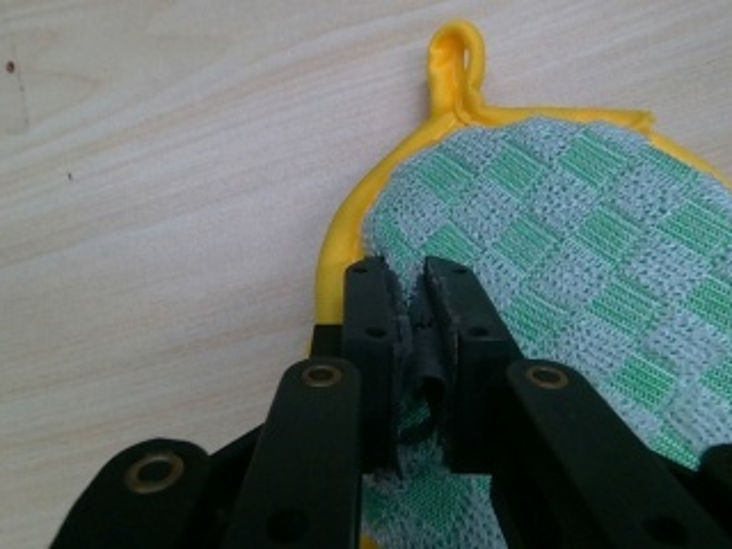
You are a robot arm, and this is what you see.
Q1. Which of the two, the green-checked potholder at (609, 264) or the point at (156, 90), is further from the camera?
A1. the point at (156, 90)

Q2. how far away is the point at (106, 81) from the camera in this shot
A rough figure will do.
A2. 15 centimeters

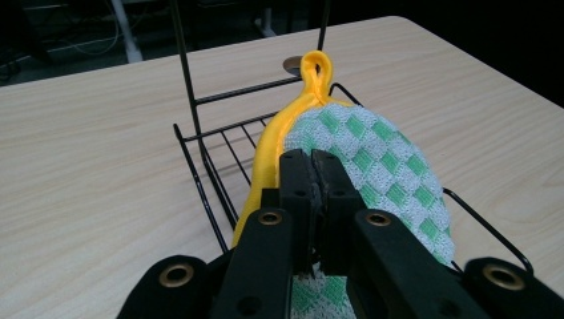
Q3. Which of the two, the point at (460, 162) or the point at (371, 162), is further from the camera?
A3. the point at (460, 162)

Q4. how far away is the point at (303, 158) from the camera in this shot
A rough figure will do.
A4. 11 centimeters

